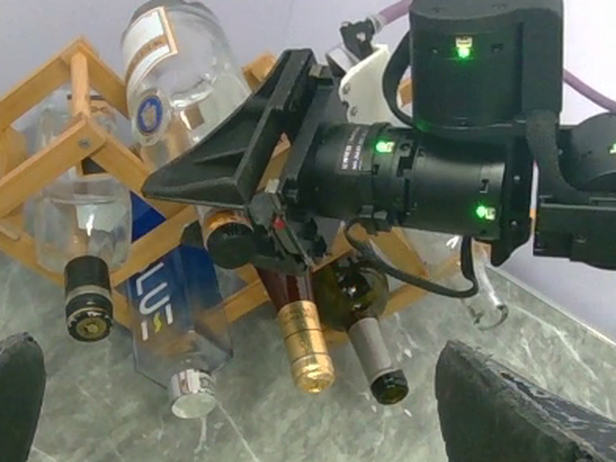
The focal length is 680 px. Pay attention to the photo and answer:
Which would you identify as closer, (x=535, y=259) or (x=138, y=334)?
(x=138, y=334)

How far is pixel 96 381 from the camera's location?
56.0cm

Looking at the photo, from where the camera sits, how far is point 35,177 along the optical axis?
0.44 metres

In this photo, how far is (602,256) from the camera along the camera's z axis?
33.0cm

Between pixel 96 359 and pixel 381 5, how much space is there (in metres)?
0.53

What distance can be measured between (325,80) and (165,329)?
0.739 feet

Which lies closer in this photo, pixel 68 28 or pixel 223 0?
pixel 68 28

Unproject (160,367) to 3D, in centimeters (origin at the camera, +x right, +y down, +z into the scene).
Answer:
(-11.1, 10.2, 49.5)

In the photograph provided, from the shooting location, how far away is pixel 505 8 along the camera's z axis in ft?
1.00

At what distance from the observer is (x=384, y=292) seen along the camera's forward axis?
599 millimetres

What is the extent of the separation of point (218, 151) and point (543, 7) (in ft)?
0.61

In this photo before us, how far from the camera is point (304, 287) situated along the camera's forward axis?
503 millimetres

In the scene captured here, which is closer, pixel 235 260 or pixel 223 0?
pixel 235 260

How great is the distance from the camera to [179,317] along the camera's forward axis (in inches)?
19.79

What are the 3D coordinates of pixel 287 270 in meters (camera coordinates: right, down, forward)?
(-0.013, 0.025, 0.424)

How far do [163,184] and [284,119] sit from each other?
81 mm

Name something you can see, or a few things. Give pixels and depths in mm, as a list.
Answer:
- rack (246, 301): 585 mm

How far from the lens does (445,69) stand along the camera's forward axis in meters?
0.32
